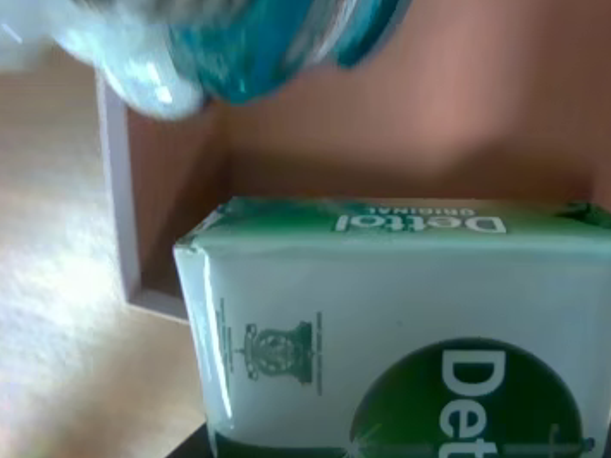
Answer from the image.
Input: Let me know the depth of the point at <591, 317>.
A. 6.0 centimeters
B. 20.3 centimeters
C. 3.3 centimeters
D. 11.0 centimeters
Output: A. 6.0 centimeters
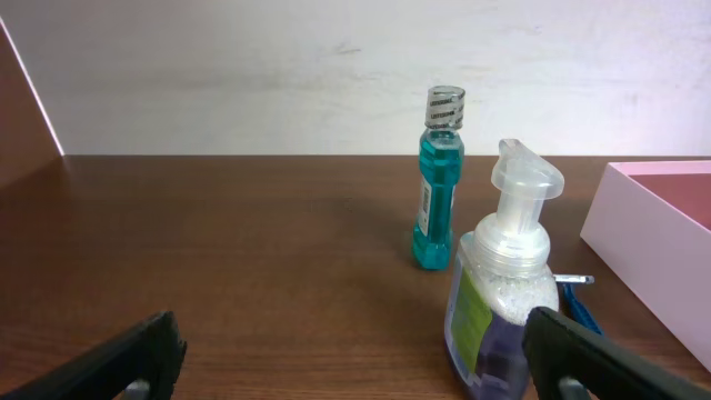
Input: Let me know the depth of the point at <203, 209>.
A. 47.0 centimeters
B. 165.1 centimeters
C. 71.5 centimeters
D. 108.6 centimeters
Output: A. 47.0 centimeters
